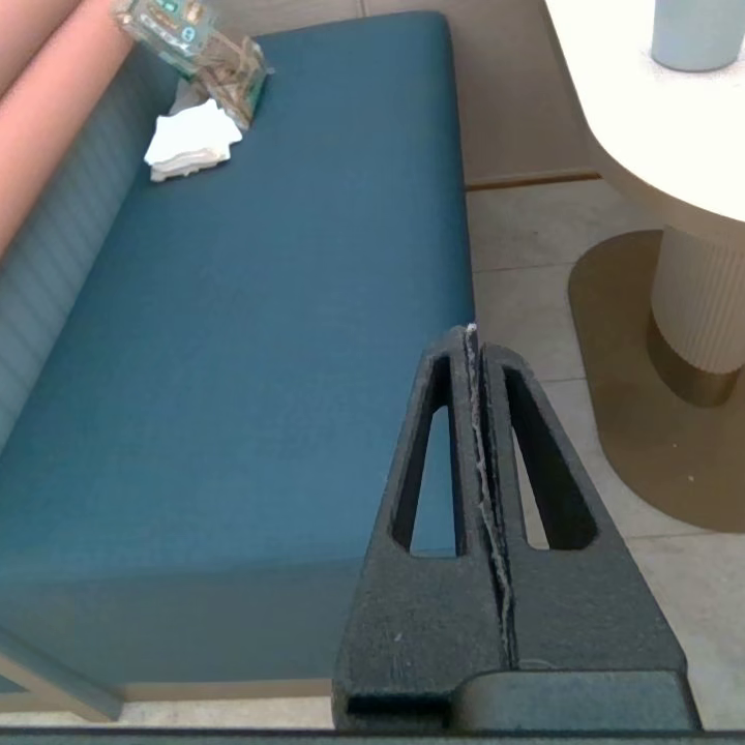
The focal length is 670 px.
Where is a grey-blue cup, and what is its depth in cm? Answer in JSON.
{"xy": [702, 50], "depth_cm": 45.9}
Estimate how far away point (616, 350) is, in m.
1.28
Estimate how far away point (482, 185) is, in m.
1.67
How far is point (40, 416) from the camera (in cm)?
74.5
